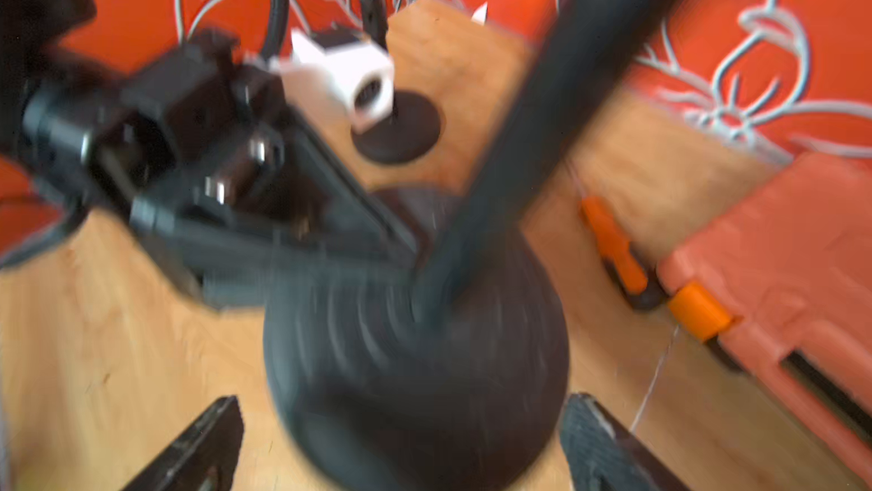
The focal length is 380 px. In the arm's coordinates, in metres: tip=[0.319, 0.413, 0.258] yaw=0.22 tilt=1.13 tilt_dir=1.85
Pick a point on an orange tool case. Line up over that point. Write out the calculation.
Orange tool case: pixel (810, 310)
Spot straight below the gripper: (415, 432)
Error right in the picture ≈ 0.261 m
Error up in the picture ≈ 0.087 m
Picture right, in the arm's axes = (cos(yaw), sin(yaw)) = (cos(0.22), sin(0.22)) = (0.976, 0.218)
Picture up, in the arm's axes = (-sin(yaw), cos(yaw)) = (-0.218, 0.976)
Move = error right · picture right + error up · picture up = 0.261 · (0.976, 0.218) + 0.087 · (-0.218, 0.976) = (0.236, 0.142) m
Goal = tip + move = (0.319, 0.413) + (0.236, 0.142) = (0.555, 0.555) m
Distance to move = √(0.236² + 0.142²) = 0.275 m
Lined up to begin with (within 0.02 m)? 0.275 ≥ 0.02, so no
